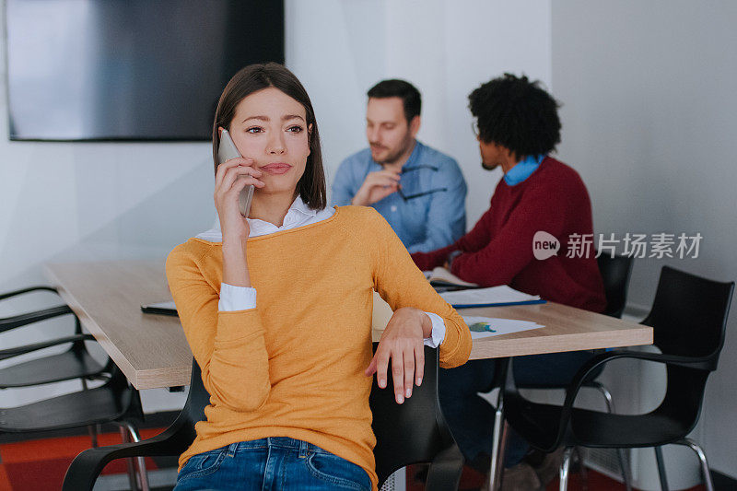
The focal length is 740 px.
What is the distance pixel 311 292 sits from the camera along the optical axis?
4.36ft

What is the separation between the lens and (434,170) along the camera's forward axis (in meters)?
3.39

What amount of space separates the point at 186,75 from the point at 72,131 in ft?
1.96

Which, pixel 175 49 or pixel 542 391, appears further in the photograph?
pixel 175 49

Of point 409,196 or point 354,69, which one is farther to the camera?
point 354,69

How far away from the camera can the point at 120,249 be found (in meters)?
3.61

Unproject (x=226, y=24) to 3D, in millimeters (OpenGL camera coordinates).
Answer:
(-710, 1103, -3695)

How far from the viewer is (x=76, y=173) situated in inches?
138

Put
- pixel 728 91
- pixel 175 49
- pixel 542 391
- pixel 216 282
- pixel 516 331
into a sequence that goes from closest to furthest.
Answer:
pixel 216 282 < pixel 516 331 < pixel 728 91 < pixel 542 391 < pixel 175 49

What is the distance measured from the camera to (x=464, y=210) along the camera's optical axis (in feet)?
11.1

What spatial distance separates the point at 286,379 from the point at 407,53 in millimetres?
3110

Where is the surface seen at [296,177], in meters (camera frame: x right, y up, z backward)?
(-0.14, 0.13, -1.43)

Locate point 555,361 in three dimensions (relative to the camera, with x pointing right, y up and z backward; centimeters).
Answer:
(58, -36, -231)

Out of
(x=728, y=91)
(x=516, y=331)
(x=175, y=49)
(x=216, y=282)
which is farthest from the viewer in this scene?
(x=175, y=49)

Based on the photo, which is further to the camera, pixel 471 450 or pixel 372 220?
pixel 471 450

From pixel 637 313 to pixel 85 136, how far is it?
2.57 m

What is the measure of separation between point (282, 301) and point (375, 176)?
5.61 feet

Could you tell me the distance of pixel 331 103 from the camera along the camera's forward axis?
13.0 feet

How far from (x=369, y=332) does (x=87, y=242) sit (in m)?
2.56

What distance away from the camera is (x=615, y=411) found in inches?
111

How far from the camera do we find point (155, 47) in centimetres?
356

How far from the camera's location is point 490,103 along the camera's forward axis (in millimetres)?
2693

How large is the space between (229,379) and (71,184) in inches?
104
